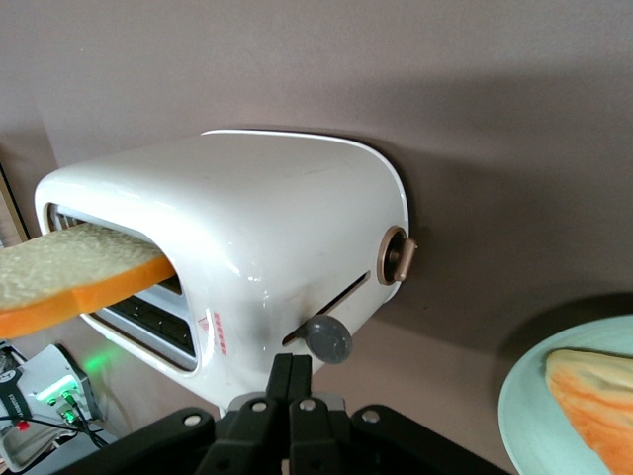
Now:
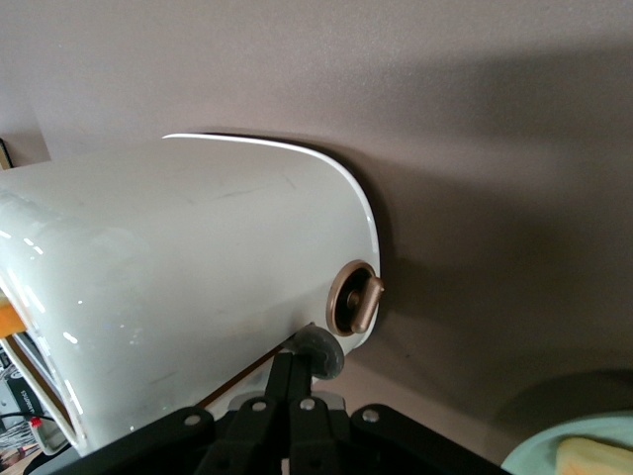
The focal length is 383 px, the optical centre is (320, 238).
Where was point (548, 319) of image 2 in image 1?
[538, 263]
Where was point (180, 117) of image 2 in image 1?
[216, 115]
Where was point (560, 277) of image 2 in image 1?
[547, 231]
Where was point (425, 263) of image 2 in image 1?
[443, 229]
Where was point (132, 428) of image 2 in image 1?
[270, 335]
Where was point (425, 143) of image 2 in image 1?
[445, 135]
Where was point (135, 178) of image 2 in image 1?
[229, 161]
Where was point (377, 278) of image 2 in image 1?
[410, 239]
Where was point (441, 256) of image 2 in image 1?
[456, 223]
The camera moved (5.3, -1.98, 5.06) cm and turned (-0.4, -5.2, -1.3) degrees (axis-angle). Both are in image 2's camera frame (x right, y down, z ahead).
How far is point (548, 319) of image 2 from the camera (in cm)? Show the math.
In image 1: (538, 263)
Lens distortion: small
Corrected for the turn = (538, 263) rotated by (0.4, 5.2, 1.3) degrees = (586, 267)
Shift in y = 267 - 319 = -52 px
Pixels from centre = 267 - 238 = 29 px
Depth = (focal length * move down - pixels from centre * move ahead) / shift = (383 * (-1.98) - 29 * 5.06) / (-52) = (-758.34 - 146.74) / (-52) = -905.08 / (-52) = 17.4 cm
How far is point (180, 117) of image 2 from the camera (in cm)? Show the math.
In image 1: (216, 115)
Lens distortion: small
Corrected for the turn = (216, 115) rotated by (0.4, 5.2, 1.3) degrees = (255, 113)
Shift in x = 255 - 180 = 75 px
Pixels from centre = 255 - 320 = -65 px
Depth = (focal length * move right - pixels from centre * move ahead) / shift = (383 * 5.3 - (-65) * 5.06) / 75 = (2029.9 - (-328.9)) / 75 = 2358.8 / 75 = 31.5 cm
